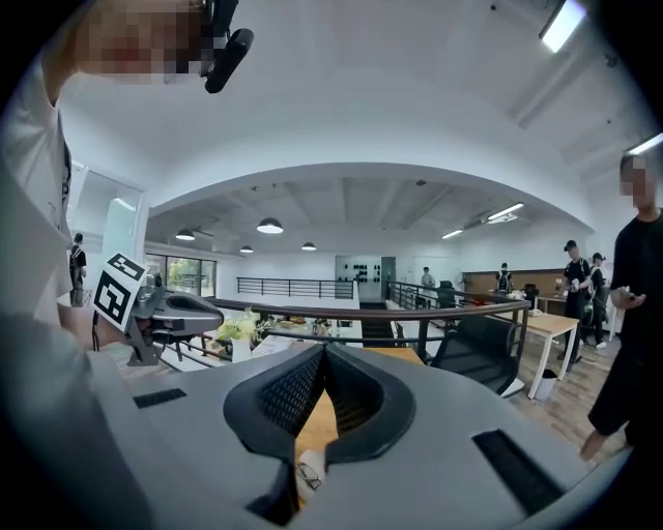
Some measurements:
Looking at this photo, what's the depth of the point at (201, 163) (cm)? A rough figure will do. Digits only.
138
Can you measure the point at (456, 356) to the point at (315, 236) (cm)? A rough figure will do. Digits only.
639
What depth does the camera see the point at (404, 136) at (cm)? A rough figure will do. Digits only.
111
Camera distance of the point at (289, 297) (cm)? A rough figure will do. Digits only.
685
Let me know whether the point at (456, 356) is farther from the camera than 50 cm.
yes
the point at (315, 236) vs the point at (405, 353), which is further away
point at (315, 236)
